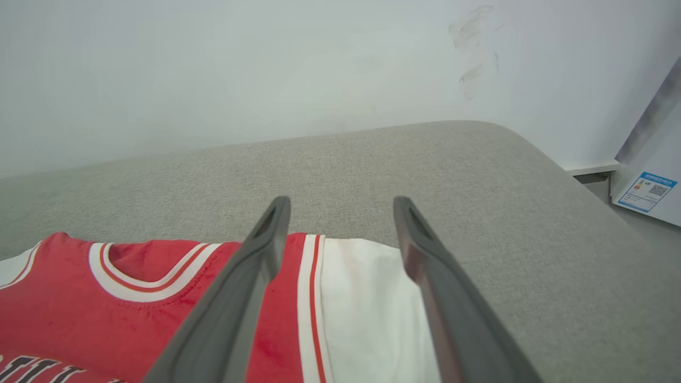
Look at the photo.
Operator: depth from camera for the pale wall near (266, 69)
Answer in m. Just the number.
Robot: 0.495
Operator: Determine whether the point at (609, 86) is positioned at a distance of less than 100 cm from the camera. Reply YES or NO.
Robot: YES
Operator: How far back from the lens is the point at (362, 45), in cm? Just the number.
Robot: 48.3
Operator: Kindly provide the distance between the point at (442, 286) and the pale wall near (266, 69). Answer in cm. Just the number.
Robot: 52.3
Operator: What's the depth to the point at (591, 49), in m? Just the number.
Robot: 0.523
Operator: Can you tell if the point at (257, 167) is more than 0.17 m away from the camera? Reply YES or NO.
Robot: YES
